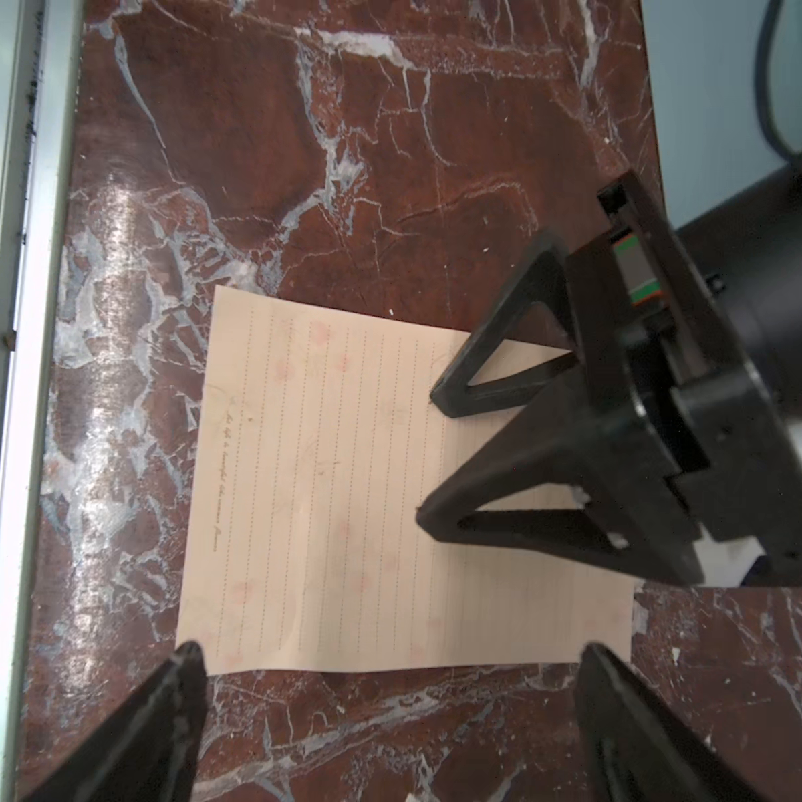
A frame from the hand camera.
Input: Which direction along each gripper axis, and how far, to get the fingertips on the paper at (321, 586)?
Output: left: 3.0 cm; down: 6.2 cm; forward: 7.6 cm
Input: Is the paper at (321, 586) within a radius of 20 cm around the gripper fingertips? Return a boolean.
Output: true
